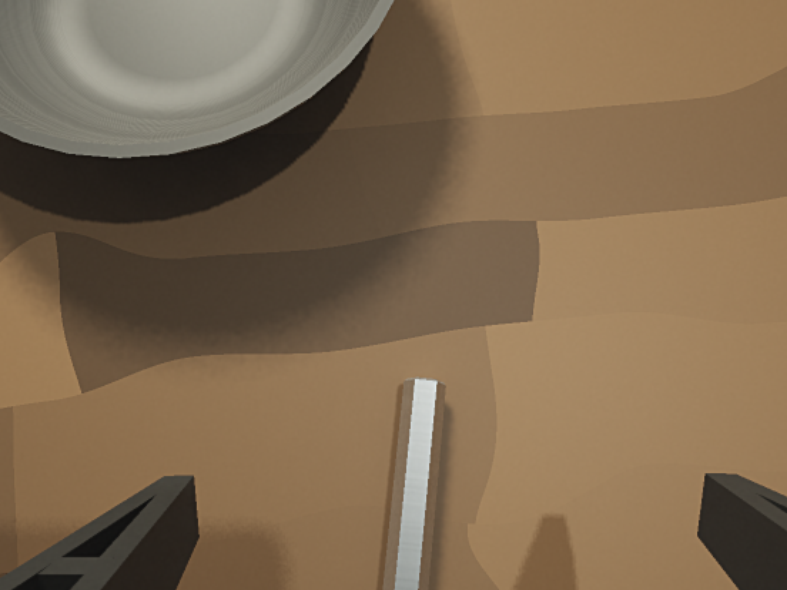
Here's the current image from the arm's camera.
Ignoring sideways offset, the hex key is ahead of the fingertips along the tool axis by 0.029 m.
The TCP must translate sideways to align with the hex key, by 0.003 m to the left.
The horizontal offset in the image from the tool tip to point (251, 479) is 0.041 m to the left.
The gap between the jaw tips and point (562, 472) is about 0.056 m.
